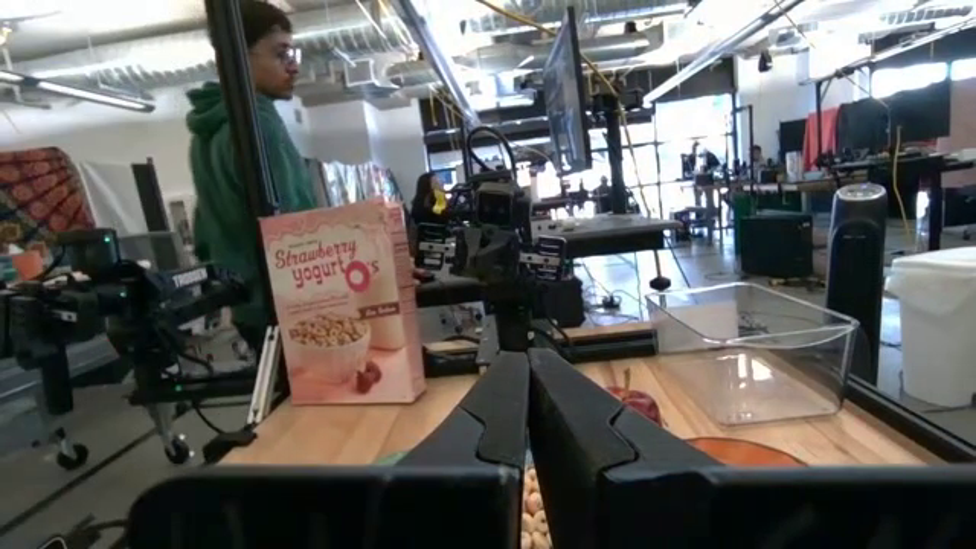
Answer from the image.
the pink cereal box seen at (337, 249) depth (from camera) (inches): 26.3
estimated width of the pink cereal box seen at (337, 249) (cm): 19.9
